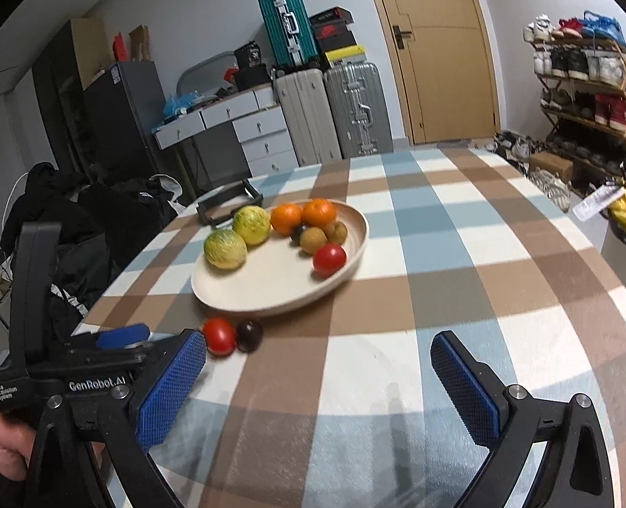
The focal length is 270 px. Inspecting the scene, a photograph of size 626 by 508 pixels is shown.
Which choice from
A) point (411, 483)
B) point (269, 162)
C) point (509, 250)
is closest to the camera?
point (411, 483)

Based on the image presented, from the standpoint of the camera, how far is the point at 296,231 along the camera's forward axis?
1.131ft

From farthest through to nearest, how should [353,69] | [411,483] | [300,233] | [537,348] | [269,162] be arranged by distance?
[269,162], [353,69], [300,233], [537,348], [411,483]

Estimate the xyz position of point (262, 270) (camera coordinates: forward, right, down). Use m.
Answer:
(0.321, -0.060, 0.019)

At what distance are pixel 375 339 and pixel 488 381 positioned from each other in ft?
0.463

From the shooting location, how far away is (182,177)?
240.9 centimetres

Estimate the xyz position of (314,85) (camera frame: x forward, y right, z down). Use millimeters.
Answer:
(1715, 4, -1226)

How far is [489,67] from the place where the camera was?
6.713 feet

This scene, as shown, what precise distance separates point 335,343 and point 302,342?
1.12 inches

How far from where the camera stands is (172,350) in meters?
0.089

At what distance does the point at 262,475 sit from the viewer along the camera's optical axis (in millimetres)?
132

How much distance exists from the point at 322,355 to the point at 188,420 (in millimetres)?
125

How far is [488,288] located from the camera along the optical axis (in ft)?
0.695

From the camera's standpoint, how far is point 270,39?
5.241ft

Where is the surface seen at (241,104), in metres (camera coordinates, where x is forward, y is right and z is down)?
(1.833, -0.553, -1.150)

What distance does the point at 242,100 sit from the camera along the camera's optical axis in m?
1.817

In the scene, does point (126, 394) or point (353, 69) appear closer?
point (126, 394)

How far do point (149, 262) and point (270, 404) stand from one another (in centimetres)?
38.9

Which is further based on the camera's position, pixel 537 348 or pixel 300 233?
pixel 300 233

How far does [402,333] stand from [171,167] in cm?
266.9

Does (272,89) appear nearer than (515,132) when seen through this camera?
Yes

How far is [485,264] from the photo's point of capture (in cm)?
23.7

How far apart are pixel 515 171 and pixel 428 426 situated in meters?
0.480
